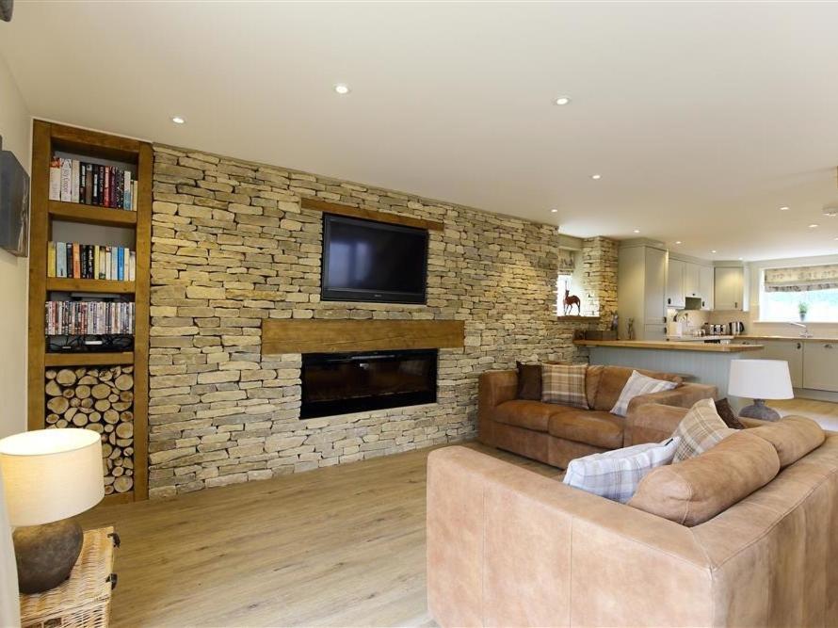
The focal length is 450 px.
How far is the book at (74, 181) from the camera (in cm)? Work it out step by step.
Edge pixels: (76, 160), (74, 202)
True size ≈ 28.1 cm
Apparent size = √((76 - 74)² + (202 - 160)²) = 42 px
Depth = focal length · true size / apparent size = 450 · 28.1 / 42 = 301.1 cm
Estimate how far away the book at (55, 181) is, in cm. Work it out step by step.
Edge pixels: (56, 157), (55, 200)
True size ≈ 27.8 cm
Apparent size = √((56 - 55)² + (200 - 157)²) = 43 px
Depth = focal length · true size / apparent size = 450 · 27.8 / 43 = 290.9 cm
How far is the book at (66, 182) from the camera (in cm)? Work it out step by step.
Edge pixels: (67, 159), (66, 201)
True size ≈ 27.9 cm
Apparent size = √((67 - 66)² + (201 - 159)²) = 42 px
Depth = focal length · true size / apparent size = 450 · 27.9 / 42 = 298.9 cm
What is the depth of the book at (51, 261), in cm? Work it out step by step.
Edge pixels: (51, 241), (51, 277)
True size ≈ 22.8 cm
Apparent size = 277 - 241 = 36 px
Depth = focal length · true size / apparent size = 450 · 22.8 / 36 = 285.0 cm
